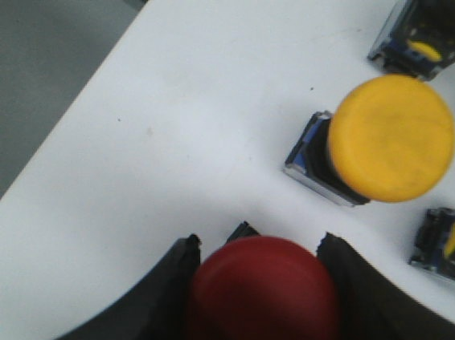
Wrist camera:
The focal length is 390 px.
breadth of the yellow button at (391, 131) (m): 0.038
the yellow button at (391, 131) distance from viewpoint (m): 0.116
